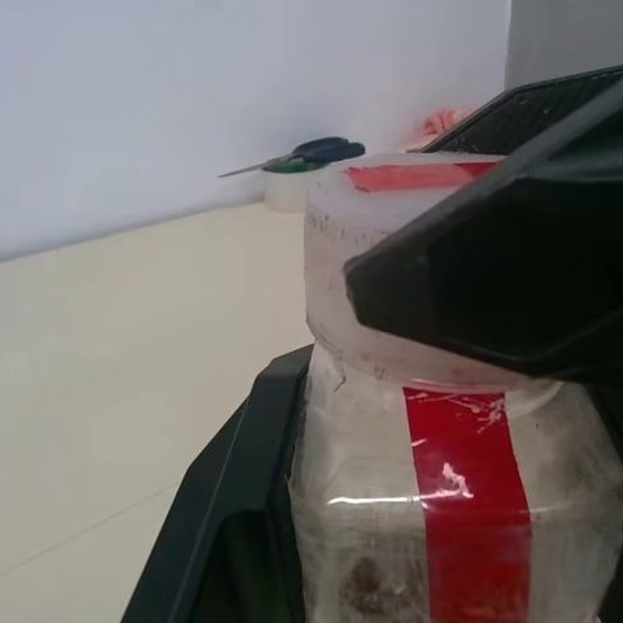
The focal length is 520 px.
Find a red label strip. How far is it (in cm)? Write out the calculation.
Position in the image: (476, 518)
Edges: (423, 510), (525, 498)
Size in pixels = sqrt((525 - 423)^2 + (510 - 498)^2) = 103 px
Actual size: about 1.2 cm
Depth = focal length * actual size / size in pixels = 520 * 1.2 / 103 = 6.1 cm
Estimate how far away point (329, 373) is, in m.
0.070
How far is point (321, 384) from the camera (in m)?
0.071
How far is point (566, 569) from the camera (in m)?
0.061
